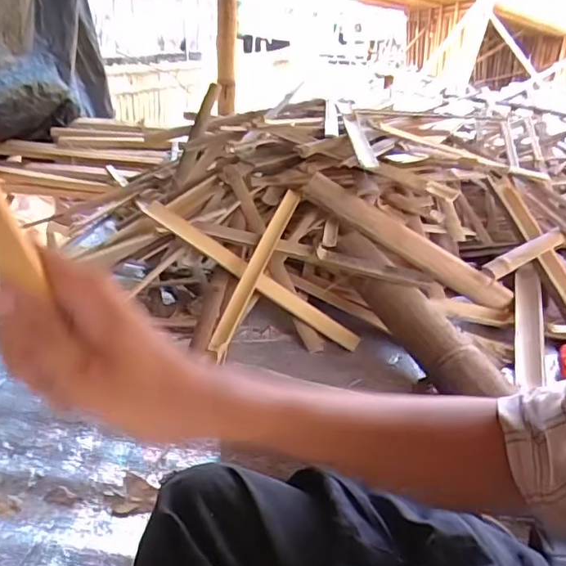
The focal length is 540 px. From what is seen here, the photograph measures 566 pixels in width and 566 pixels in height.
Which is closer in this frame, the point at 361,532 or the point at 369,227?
the point at 361,532

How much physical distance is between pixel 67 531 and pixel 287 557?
0.349 meters

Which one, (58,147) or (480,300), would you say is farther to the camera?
(58,147)

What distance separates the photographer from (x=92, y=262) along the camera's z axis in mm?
1188

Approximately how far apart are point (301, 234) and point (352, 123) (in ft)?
1.017

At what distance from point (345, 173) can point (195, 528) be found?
2.980 ft

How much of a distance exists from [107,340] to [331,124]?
1.287 metres

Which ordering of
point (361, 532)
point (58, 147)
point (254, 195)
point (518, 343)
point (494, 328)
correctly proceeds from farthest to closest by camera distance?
point (58, 147), point (254, 195), point (494, 328), point (518, 343), point (361, 532)

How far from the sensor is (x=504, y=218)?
138.5 cm

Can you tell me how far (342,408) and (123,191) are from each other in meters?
1.350

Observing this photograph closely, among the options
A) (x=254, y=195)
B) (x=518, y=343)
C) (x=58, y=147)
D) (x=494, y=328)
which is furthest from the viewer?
(x=58, y=147)

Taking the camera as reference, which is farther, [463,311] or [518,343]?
[463,311]

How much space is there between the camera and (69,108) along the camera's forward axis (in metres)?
1.974

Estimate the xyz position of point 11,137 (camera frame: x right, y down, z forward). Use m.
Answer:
(-0.921, -0.496, 1.811)

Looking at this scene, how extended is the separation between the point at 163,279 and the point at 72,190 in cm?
68.3

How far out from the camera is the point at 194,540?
0.473 m

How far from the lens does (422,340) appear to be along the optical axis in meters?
0.899

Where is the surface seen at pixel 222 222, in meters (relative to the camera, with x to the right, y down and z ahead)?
(-0.134, -0.136, 1.195)

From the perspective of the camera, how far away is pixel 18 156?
185.1cm

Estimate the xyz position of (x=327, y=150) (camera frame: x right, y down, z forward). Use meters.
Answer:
(0.097, -0.291, 1.170)

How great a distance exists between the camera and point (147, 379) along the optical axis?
28.4cm

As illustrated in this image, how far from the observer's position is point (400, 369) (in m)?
0.976

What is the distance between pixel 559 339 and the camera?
1.052m
